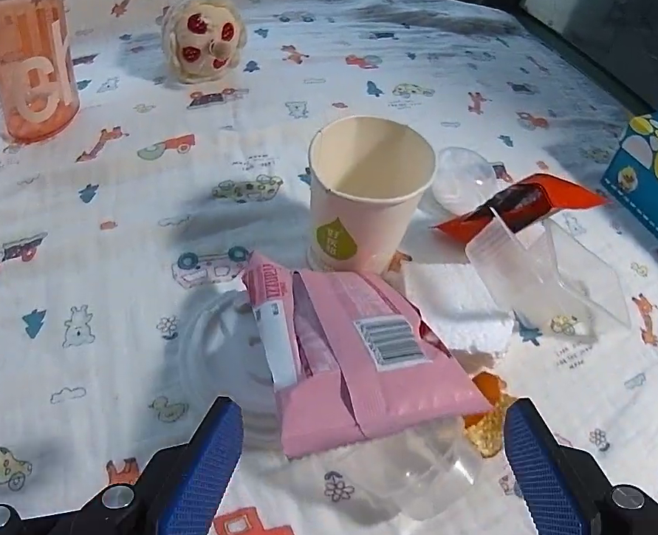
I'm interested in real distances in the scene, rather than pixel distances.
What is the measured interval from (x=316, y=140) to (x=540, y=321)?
0.18 m

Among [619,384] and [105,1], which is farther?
[105,1]

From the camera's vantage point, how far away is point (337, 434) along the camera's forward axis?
0.14 metres

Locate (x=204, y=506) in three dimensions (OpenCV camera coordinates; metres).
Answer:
(-0.028, 0.051, 0.086)

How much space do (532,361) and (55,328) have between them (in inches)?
11.34

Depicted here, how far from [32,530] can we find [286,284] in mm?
156

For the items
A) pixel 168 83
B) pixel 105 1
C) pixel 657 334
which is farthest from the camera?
pixel 105 1

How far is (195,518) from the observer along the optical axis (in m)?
0.08

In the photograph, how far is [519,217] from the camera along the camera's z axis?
25.5 cm

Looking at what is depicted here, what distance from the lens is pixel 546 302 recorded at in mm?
290

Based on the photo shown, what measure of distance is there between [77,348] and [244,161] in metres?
0.18

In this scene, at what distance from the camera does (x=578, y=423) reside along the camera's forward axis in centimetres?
23.2

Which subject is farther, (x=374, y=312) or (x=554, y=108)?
(x=554, y=108)

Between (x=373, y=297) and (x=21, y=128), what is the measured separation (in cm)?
33.2

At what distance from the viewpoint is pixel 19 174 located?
299 millimetres

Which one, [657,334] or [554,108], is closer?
[657,334]

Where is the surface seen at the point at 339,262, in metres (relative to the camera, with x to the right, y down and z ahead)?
(0.006, -0.003, 0.254)

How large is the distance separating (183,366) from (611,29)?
117.0cm

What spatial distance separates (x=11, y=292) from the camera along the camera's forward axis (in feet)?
0.78

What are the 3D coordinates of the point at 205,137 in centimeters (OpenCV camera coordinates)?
(-10.1, -10.5, 34.9)

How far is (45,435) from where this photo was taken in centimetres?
19.0

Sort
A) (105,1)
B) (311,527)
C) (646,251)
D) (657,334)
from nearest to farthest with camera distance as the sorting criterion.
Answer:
(311,527)
(657,334)
(646,251)
(105,1)

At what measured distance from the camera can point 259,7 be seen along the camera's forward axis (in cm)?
53.3
